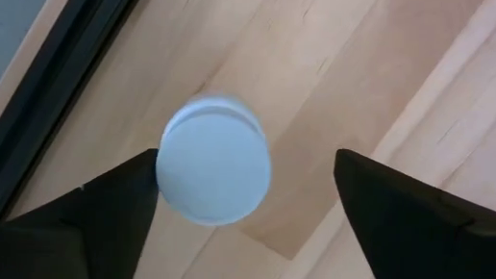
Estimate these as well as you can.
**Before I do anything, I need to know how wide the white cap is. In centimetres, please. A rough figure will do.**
3

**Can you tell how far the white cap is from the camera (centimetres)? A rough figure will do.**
9

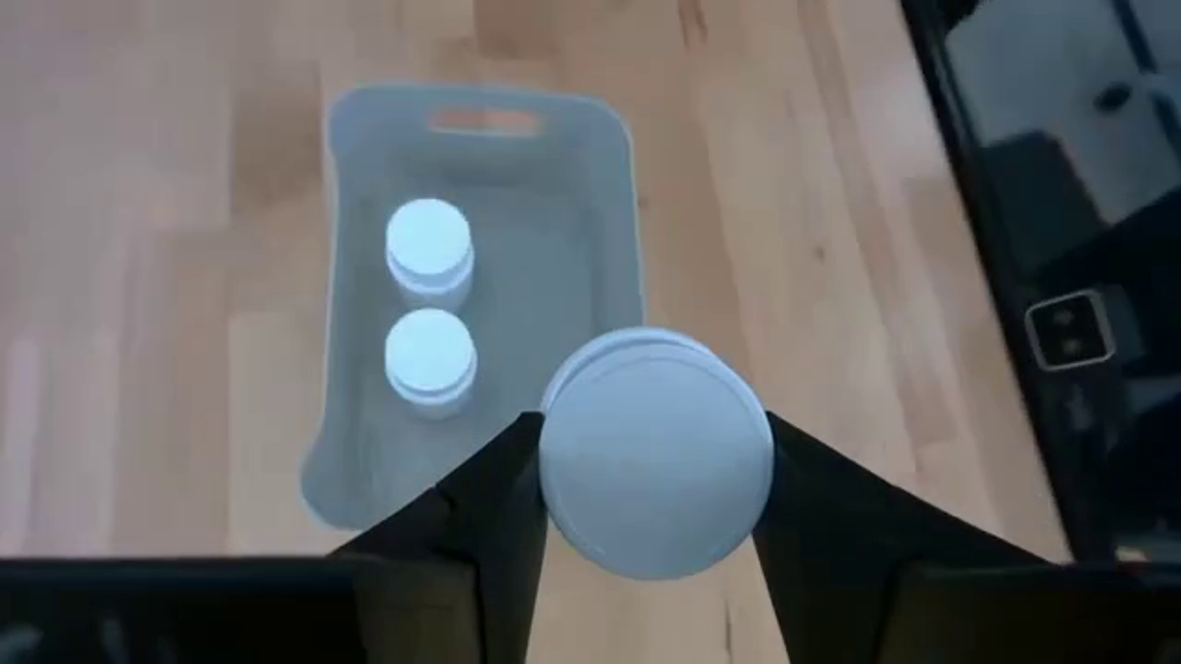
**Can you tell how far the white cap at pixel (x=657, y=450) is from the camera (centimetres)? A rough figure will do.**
9

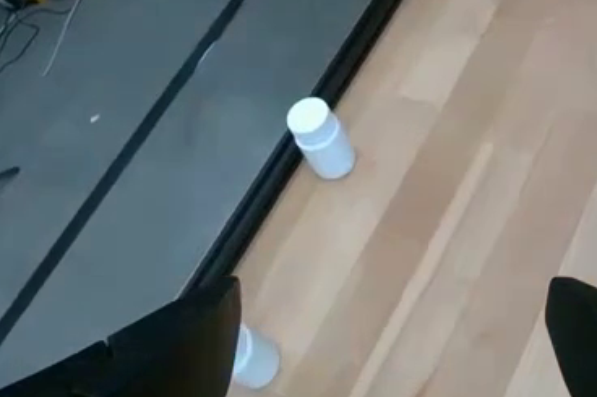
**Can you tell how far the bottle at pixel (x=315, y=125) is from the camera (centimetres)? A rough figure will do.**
42

